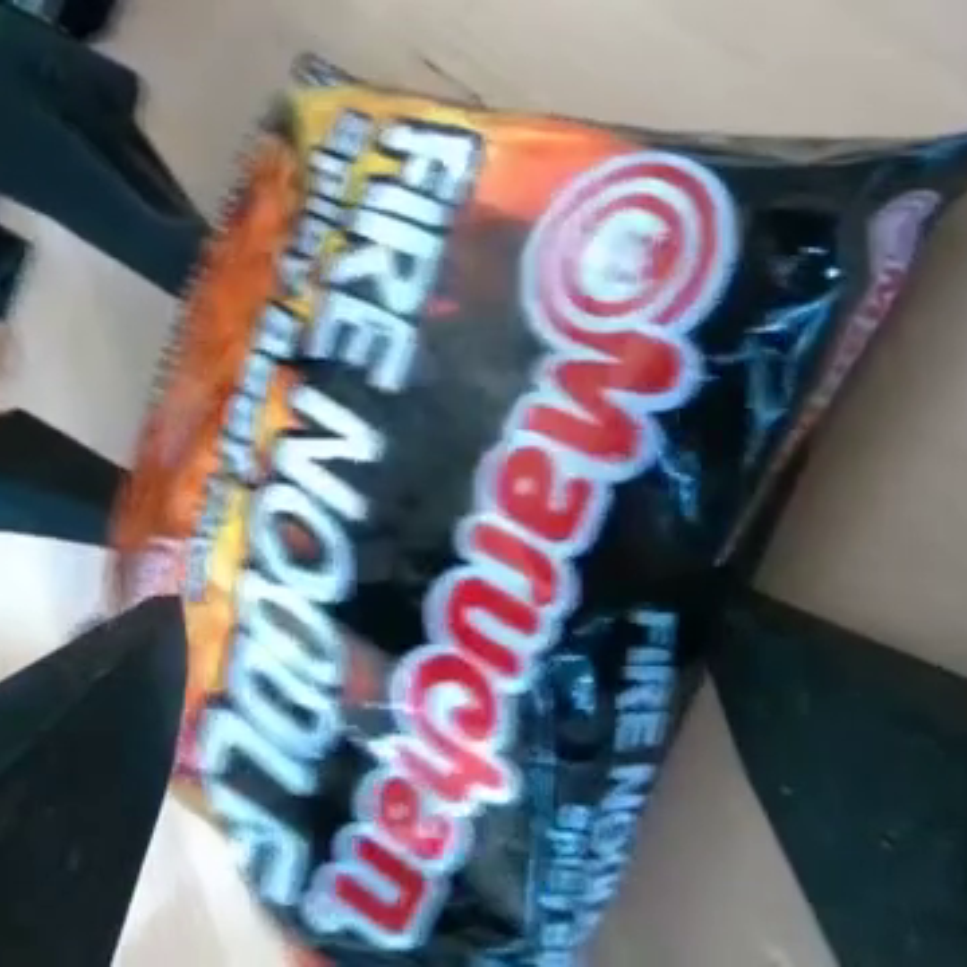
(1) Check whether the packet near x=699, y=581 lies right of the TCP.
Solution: Yes.
